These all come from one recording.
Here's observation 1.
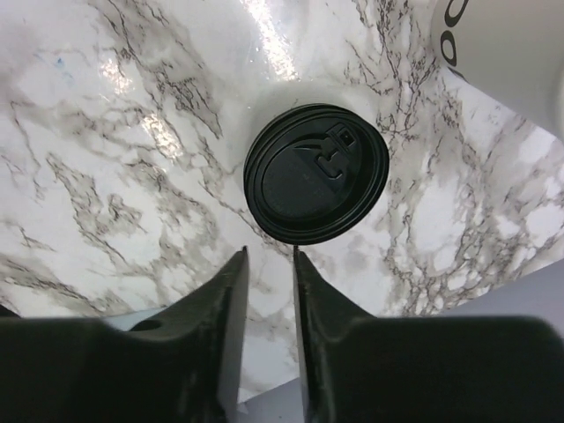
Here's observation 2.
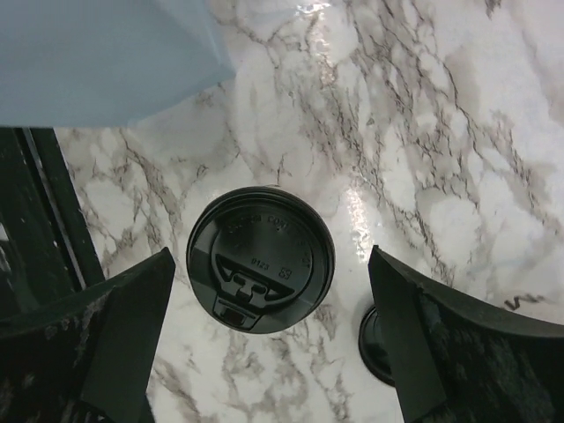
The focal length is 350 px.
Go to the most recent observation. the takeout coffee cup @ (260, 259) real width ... 0.086 metres
